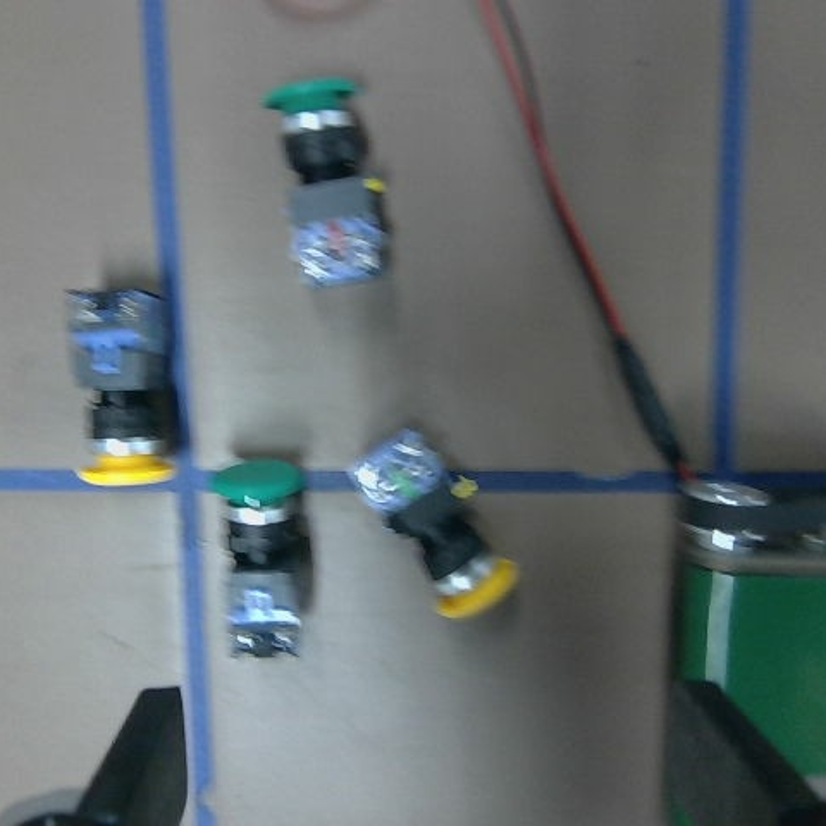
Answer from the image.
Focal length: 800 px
**Along its longest axis, how long is the green-capped button at pixel (257, 482) (centimetres)? Tell me briefly.**
close to 3.8 centimeters

